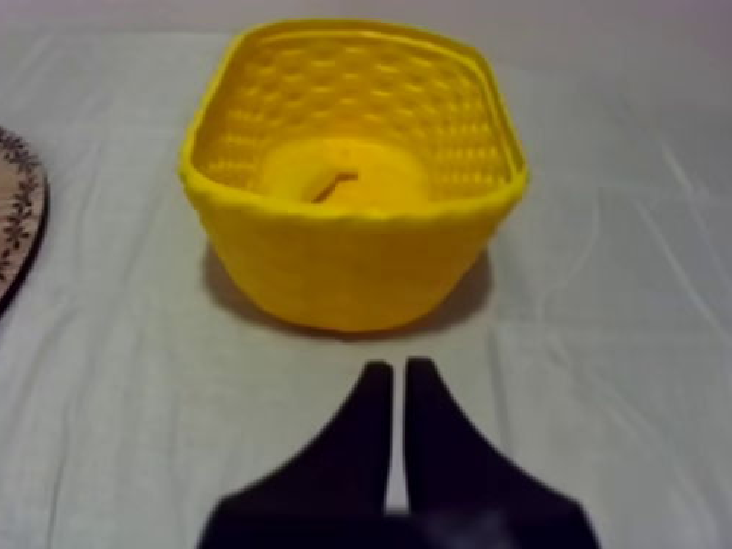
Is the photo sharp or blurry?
Somewhat blurry
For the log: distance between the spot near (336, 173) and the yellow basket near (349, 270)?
Around 16.5cm.
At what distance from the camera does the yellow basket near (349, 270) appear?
Roughly 27.4cm.
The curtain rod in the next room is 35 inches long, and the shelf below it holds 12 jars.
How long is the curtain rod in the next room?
35 inches
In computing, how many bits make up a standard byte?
Eight bits
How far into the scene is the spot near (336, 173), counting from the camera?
Approximately 42.1cm.
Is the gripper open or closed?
The gripper is almost closed, with only a narrow gap between its fingers.
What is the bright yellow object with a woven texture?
A basket
